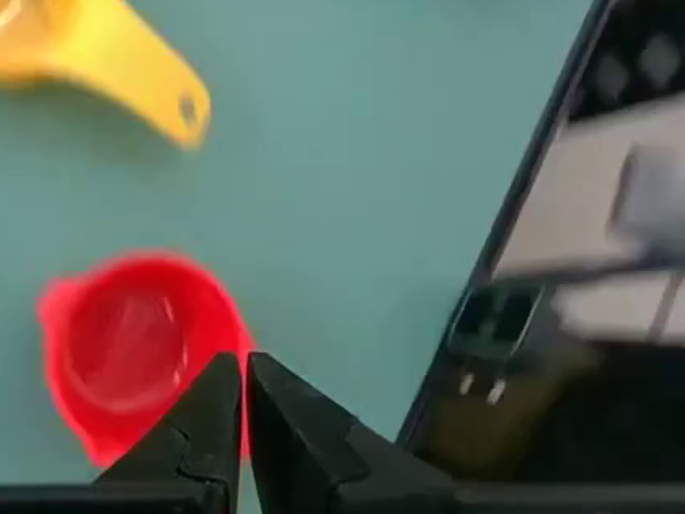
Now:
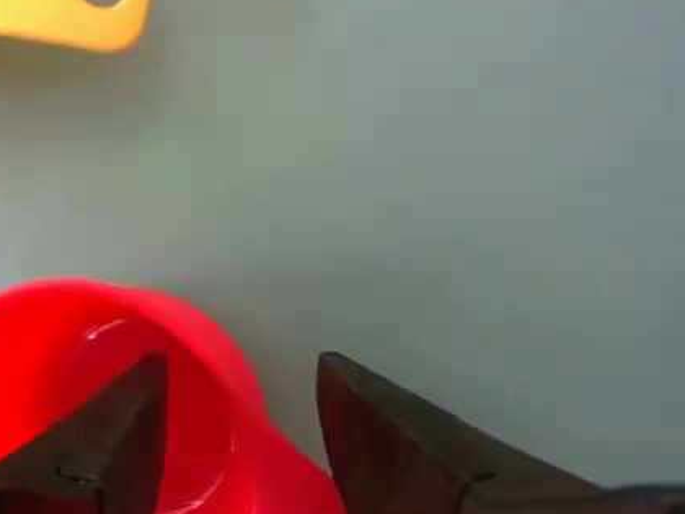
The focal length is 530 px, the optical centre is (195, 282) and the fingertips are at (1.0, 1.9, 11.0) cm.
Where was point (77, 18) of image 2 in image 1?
[177, 123]
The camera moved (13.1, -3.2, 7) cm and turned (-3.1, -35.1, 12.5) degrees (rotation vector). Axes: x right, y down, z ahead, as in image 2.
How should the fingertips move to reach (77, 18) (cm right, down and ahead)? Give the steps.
Match in image 1: (177, 123)
Lens distortion: small
Corrected for the turn = (177, 123) rotated by (3.1, 35.1, -12.5) degrees = (492, 29)
Shift in x = 492 − 77 = 415 px
Pixels from centre = 492 − 195 = 297 px
Depth = (focal length × move right − pixels from centre × move ahead) / shift = (530 × 13.1 − 297 × 7) / 415 = (6943 − 2079) / 415 = 4864 / 415 = 11.7 cm
Right of the camera = (x − centre x) × depth / focal length = (77 − 195) × 11.7 / 530 = -2.6 cm
Down from the camera = (y − centre y) × depth / focal length = (18 − 282) × 11.7 / 530 = -5.8 cm
Offset = (right, down, depth) − fingertips = (-2.6, -5.8, 11.7) − (1.0, 1.9, 11.0) = (-3.6, -7.7, 0.7) cm
Is that point where the fingertips would close? no
